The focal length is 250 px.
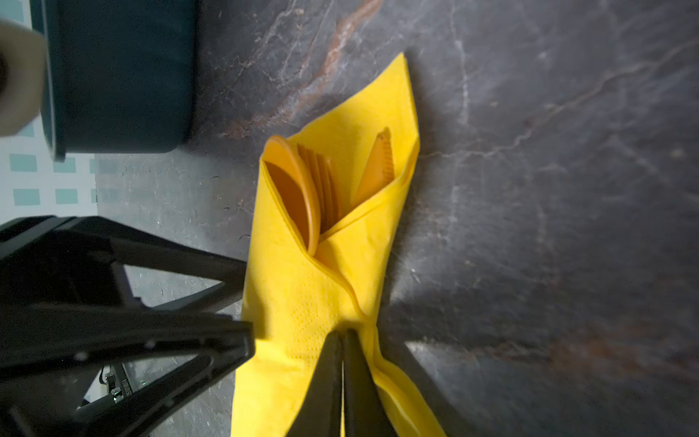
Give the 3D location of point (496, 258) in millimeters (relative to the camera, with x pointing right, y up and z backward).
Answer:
(41, -12, -66)

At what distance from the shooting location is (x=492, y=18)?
6.3cm

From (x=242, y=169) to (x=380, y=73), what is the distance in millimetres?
93

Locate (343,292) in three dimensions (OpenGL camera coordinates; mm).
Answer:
(0, -27, -84)

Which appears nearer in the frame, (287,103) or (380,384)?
(380,384)

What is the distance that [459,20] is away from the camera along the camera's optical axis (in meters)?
0.067

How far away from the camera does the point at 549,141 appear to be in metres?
0.057

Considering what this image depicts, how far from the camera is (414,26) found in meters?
0.075

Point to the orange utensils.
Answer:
(297, 189)

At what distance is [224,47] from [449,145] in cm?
14.3

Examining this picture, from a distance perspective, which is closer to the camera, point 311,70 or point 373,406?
point 373,406

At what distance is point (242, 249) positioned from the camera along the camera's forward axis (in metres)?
0.146

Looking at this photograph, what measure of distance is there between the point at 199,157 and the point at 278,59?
9.8 cm

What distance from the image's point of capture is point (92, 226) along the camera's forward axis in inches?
4.26

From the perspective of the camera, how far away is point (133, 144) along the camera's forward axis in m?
0.155

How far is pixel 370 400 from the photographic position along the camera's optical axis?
63 millimetres

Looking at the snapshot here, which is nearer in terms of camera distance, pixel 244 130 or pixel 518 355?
pixel 518 355

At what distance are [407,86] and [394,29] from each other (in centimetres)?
2.0
